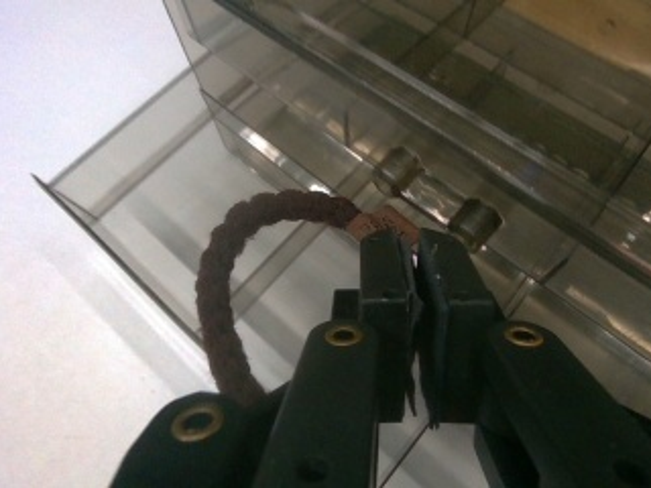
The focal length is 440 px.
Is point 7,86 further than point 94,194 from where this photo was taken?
Yes

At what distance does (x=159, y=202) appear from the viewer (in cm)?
22.3

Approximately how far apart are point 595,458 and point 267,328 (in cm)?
15.6

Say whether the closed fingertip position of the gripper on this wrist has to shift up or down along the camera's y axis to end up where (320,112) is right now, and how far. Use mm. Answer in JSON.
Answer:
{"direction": "up", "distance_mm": 49}

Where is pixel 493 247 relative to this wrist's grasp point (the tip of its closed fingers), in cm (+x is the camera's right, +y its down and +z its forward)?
(2.8, -0.8, 0.7)

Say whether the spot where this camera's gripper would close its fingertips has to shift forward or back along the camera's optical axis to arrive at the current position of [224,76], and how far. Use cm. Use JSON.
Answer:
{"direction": "forward", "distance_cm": 5.5}

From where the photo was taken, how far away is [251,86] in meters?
0.158

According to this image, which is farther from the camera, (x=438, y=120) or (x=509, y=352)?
(x=438, y=120)

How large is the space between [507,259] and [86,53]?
268 millimetres

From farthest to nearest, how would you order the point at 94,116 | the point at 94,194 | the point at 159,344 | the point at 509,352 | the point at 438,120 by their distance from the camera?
1. the point at 94,116
2. the point at 159,344
3. the point at 94,194
4. the point at 438,120
5. the point at 509,352

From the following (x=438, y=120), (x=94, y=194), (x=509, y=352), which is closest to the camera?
(x=509, y=352)

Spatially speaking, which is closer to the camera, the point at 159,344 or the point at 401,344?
the point at 401,344

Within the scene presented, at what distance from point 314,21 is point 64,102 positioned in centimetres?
19.4

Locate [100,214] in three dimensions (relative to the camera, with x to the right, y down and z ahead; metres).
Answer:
(-0.087, -0.011, 0.179)

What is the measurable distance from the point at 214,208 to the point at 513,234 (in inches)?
5.91

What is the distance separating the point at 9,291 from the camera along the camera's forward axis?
208mm

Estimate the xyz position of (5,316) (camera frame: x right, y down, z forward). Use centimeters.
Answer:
(-13.9, 3.2, 20.3)

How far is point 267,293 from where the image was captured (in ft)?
0.652

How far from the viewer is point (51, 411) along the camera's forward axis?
18.5 cm

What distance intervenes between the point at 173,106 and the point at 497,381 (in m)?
0.157

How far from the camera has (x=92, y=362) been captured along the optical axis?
19.2cm

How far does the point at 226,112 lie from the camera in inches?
7.25

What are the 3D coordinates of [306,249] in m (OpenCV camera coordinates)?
(-0.008, 0.002, 0.206)

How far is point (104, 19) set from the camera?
28.1 centimetres

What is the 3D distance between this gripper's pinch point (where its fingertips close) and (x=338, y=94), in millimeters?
53

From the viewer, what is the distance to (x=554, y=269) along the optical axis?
0.108m

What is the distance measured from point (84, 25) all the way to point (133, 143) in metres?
0.162
